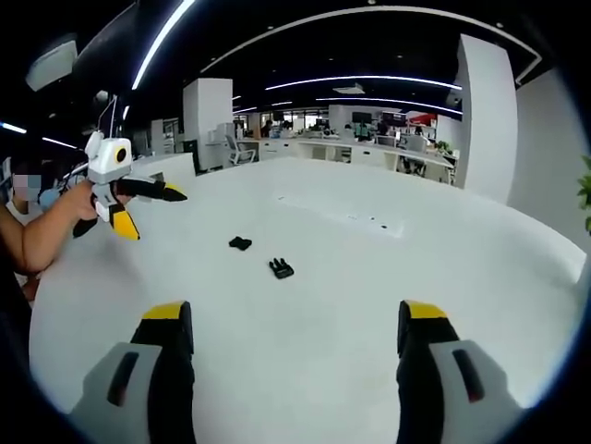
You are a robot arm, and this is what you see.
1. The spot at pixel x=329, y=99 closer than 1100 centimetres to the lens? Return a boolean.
true
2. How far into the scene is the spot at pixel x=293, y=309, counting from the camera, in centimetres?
16.9 centimetres
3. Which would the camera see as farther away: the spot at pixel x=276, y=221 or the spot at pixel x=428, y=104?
the spot at pixel x=428, y=104
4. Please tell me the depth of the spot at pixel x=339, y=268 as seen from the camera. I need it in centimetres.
21.9 centimetres
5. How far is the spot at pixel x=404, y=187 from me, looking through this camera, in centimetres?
52.7 centimetres
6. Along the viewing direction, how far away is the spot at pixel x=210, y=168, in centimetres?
430.4 centimetres
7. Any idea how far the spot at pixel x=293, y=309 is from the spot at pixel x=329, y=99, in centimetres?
600.3 centimetres
